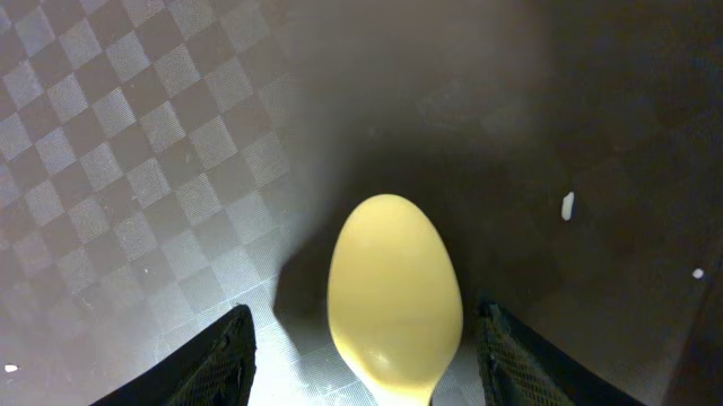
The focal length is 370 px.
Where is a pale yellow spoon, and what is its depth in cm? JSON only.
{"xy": [395, 300], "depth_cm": 9.1}
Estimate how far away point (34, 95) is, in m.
0.119
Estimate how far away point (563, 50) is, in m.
0.093
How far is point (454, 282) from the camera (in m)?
0.094
